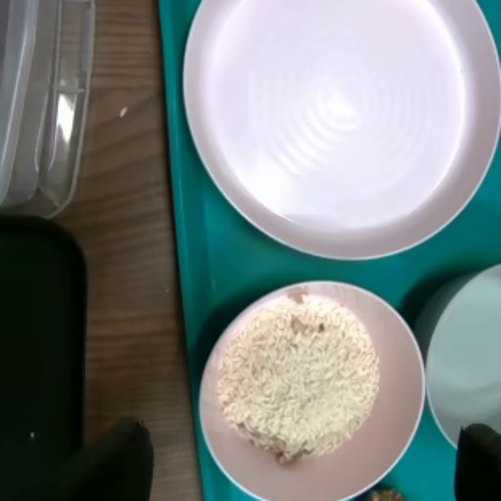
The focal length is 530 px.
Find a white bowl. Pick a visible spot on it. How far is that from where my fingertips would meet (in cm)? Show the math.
Where the fingertips would meet: at (300, 444), depth ≈ 9.5 cm
White bowl: at (310, 484), depth ≈ 28.8 cm
Ahead = object depth - fingertip depth = 28.8 - 9.5 = 19.3 cm
Right of the fingertips ≈ 0.3 cm
Down from the fingertips ≈ 9.0 cm
Distance = sqrt(ahead^2 + right^2 + down^2) = sqrt(19.3^2 + 0.3^2 + 9.0^2) = 21.3 cm
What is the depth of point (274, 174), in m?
0.299
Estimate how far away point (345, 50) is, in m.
0.306
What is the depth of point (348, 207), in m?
0.313
